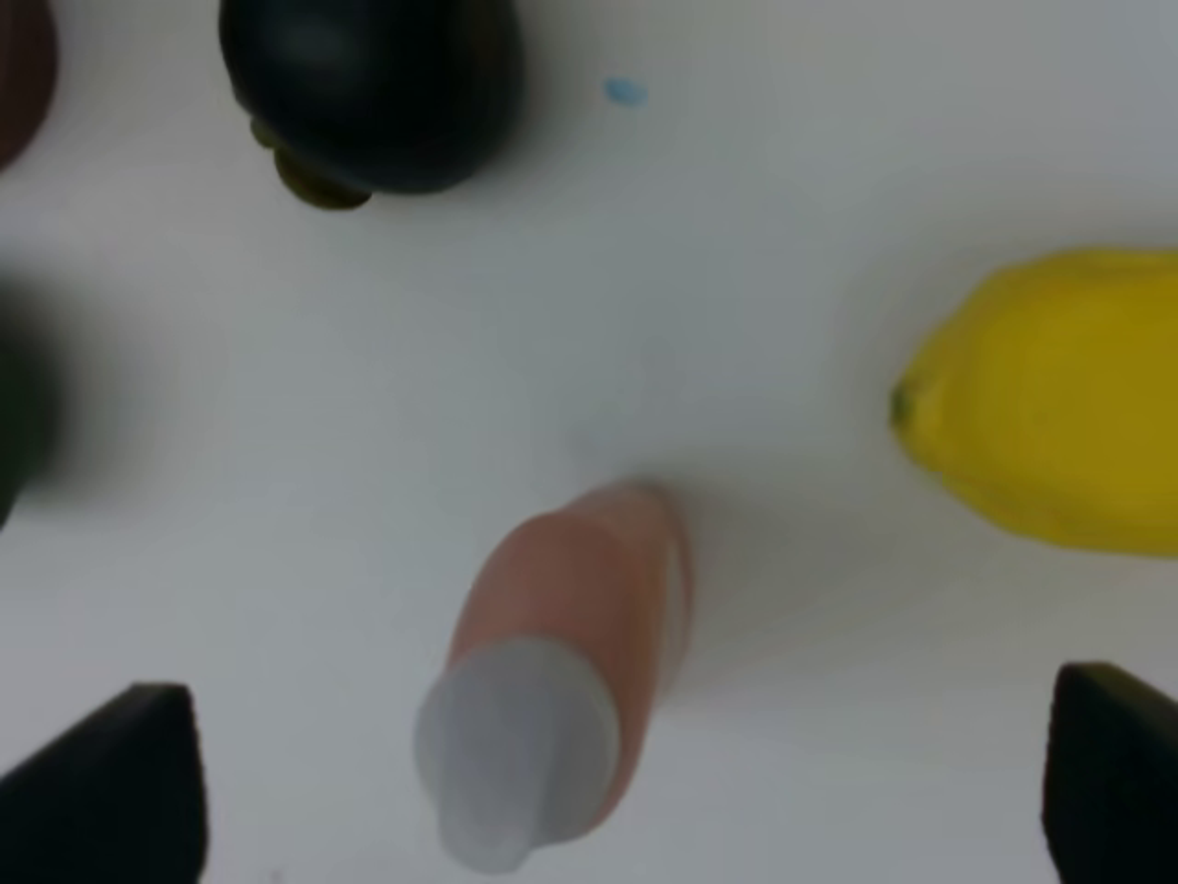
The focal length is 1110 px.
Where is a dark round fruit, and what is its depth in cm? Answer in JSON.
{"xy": [369, 94], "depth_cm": 21.0}
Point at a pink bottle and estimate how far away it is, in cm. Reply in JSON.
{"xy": [551, 682], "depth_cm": 16.0}
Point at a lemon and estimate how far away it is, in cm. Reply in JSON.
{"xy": [1061, 395], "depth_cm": 20.5}
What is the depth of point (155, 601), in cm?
28.5
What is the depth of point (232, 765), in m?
0.28
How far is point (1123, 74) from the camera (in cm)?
25.5
